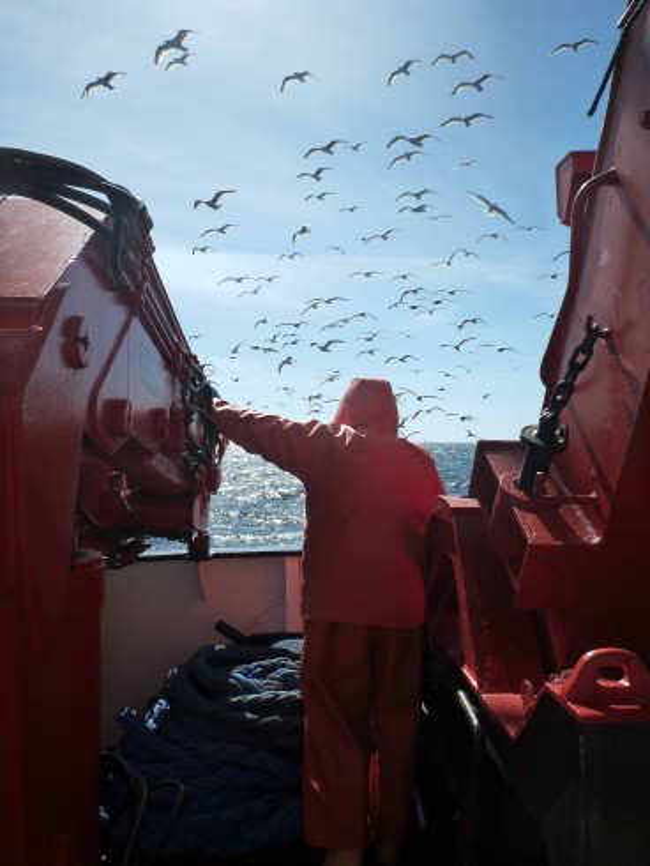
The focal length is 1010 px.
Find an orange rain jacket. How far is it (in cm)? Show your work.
Position in the image: (352, 504)
Opposite edges: (318, 421), (401, 628)
Size in pixels = √((401 - 318)² + (628 - 421)²) = 223 px
Actual size ≈ 82.6 cm
Distance = focal length × actual size / size in pixels = 1010 × 82.6 / 223 = 374.1 cm
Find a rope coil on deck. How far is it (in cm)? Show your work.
Position in the image: (218, 753)
Opposite edges: (165, 852), (285, 640)
Size in pixels = √((285 - 165)² + (852 - 640)²) = 244 px
Actual size ≈ 94.0 cm
Distance = focal length × actual size / size in pixels = 1010 × 94.0 / 244 = 389.1 cm
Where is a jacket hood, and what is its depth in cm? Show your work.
Position in the image: (370, 405)
Opposite edges: (341, 400), (398, 414)
Size in pixels = √((398 - 341)² + (414 - 400)²) = 59 px
Actual size ≈ 22.6 cm
Distance = focal length × actual size / size in pixels = 1010 × 22.6 / 59 = 386.9 cm
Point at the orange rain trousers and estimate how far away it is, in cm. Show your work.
Position in the image: (359, 732)
Opposite edges: (355, 847), (362, 626)
Size in pixels = √((362 - 355)² + (847 - 626)²) = 221 px
Actual size ≈ 80.3 cm
Distance = focal length × actual size / size in pixels = 1010 × 80.3 / 221 = 367.0 cm
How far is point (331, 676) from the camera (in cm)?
368.8
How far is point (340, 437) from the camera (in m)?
3.785
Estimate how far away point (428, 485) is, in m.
3.833
